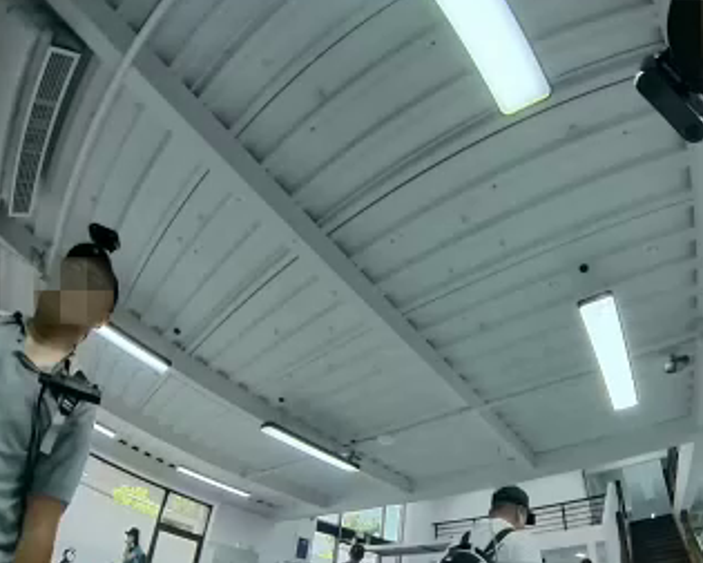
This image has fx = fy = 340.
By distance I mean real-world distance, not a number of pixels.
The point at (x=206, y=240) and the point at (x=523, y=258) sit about 2.00 m from each other.
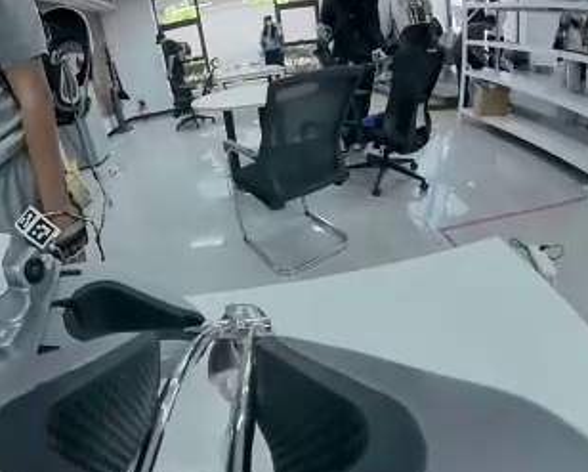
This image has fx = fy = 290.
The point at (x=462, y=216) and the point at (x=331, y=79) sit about 1.35 m from each other.
